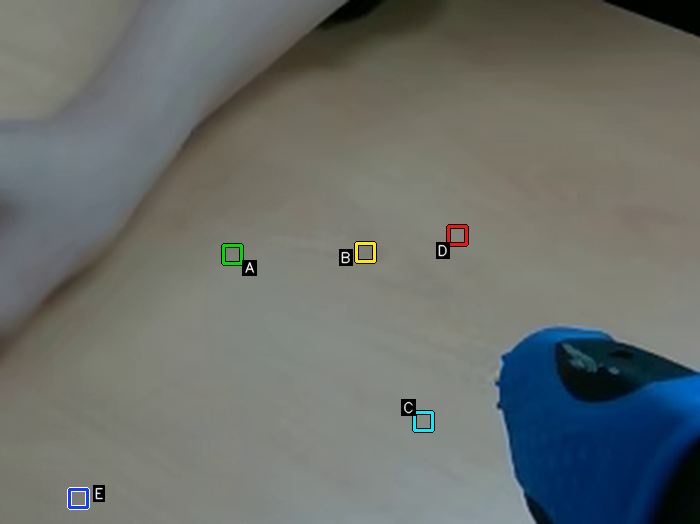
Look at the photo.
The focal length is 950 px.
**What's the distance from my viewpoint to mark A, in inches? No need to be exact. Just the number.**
17

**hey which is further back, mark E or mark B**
mark B

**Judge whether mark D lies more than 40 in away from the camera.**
No

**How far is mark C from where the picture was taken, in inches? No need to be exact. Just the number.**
15

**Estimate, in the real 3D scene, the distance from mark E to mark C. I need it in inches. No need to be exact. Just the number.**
6

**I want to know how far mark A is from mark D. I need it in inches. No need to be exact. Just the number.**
4

